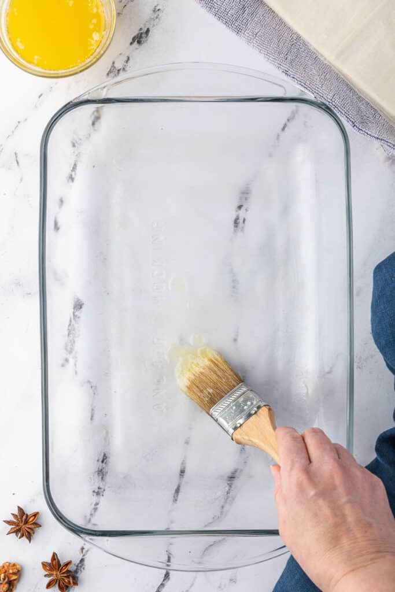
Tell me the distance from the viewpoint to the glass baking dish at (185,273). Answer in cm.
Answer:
~69.3 centimeters
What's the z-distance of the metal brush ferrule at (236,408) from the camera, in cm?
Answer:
~65.1 centimeters
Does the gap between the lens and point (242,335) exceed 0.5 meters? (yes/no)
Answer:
yes
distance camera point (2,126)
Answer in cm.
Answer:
~70.8 centimeters
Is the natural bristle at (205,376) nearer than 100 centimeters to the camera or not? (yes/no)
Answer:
yes
